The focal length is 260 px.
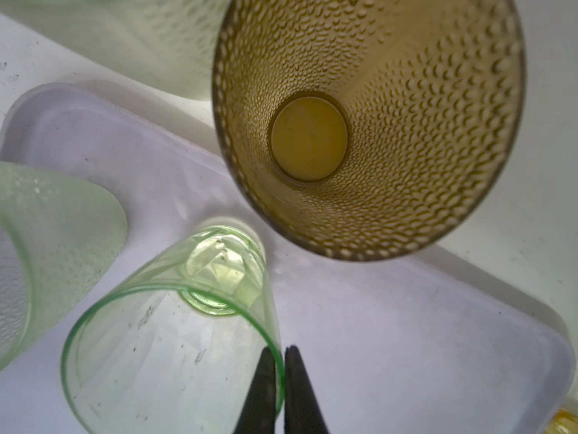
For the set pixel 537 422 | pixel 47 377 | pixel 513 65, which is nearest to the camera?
pixel 513 65

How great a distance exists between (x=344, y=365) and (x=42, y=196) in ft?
0.617

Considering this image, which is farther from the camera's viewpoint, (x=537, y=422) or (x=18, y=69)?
(x=537, y=422)

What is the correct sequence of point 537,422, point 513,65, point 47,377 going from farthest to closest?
point 537,422 → point 47,377 → point 513,65

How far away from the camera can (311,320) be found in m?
0.174

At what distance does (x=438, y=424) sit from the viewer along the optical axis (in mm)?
195

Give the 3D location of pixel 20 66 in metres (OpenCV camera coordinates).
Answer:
(-0.150, -0.079, 0.137)

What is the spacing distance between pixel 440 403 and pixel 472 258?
10.2 centimetres

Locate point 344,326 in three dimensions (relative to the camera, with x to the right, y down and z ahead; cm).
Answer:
(3.7, 6.9, 17.6)

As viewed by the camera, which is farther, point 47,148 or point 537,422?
point 537,422

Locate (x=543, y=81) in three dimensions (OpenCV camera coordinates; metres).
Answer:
(0.157, -0.079, 0.162)

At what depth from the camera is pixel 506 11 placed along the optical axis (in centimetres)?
6.2

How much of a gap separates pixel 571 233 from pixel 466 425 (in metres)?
0.148

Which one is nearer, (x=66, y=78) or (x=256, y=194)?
(x=256, y=194)

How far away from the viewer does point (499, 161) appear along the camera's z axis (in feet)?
0.224

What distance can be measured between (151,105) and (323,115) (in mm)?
99

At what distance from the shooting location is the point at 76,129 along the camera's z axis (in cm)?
14.1

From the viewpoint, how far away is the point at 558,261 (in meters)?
0.184

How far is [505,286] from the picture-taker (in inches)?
7.19

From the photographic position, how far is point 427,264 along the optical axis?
0.553 feet

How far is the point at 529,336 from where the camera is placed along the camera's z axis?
0.619ft

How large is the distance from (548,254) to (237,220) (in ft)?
0.695

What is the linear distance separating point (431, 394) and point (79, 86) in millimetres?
287
